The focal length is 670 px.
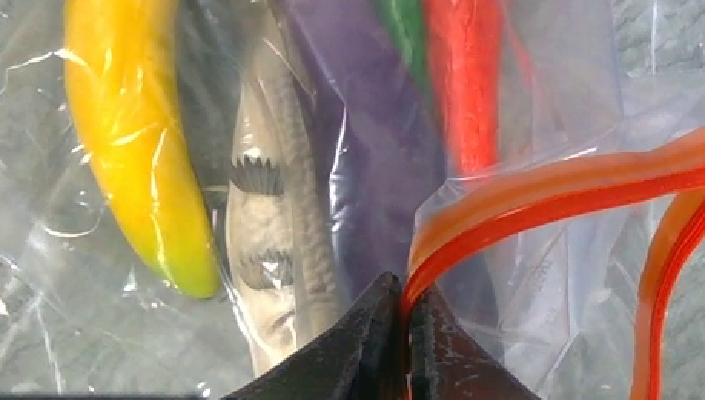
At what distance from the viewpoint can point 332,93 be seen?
231mm

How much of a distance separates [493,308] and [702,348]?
0.117m

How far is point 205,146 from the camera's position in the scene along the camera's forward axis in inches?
9.71

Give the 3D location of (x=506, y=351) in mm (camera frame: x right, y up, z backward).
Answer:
(70, -68, -293)

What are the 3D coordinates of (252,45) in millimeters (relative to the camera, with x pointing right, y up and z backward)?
(-34, 54, -237)

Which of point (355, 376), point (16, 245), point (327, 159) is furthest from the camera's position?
point (16, 245)

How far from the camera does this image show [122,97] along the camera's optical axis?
0.725 feet

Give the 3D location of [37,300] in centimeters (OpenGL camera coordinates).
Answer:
(-11.4, -3.7, -25.7)

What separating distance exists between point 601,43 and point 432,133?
0.316 ft

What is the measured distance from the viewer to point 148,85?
22.3 centimetres

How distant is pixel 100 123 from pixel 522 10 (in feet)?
0.549

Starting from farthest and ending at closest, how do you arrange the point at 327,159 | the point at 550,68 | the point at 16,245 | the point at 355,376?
the point at 550,68
the point at 16,245
the point at 327,159
the point at 355,376

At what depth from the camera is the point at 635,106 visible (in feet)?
0.927

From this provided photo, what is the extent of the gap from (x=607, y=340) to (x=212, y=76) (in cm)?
21.1

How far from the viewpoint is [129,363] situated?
0.874 ft

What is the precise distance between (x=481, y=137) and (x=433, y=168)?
26mm

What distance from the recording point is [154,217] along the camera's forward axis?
9.12 inches

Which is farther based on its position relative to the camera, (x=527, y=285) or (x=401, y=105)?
(x=527, y=285)

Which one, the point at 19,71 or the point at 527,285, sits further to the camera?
the point at 527,285

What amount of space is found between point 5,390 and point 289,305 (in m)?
0.112

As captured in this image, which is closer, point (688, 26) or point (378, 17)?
point (378, 17)

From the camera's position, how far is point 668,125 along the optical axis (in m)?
0.283

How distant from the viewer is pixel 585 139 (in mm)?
278
